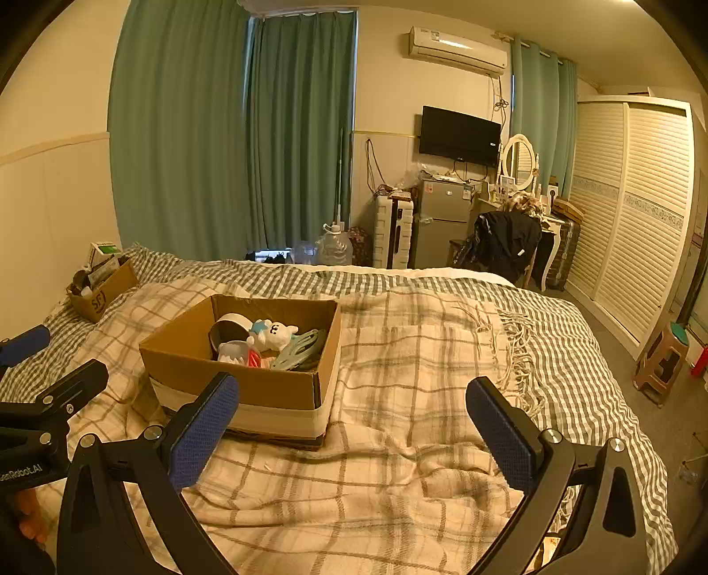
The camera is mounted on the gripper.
As seen in the photo, which lies farther from the camera: point column 209, row 501 or point column 254, row 103? Point column 254, row 103.
As seen in the photo, which lies farther from the camera: point column 355, row 131 or point column 565, row 381? Point column 355, row 131.
As seen in the photo, which lies farther from the camera: point column 198, row 388 or point column 127, row 336? Point column 127, row 336.
How far does point column 202, row 122 lie from the point of view of this shot? In cm, please. ~127.3 centimetres.
In three-dimensional space, how far apart are point column 209, row 501 and point column 198, row 388? In cm, please. ~12.4 centimetres.
Measure point column 254, row 103 to point column 202, row 122, straight line. In cm, please. ~81.2 centimetres.
Not the pixel distance, the real one: how far is point column 565, row 381 from point column 355, row 131? In cm, please. ~231.4 centimetres.
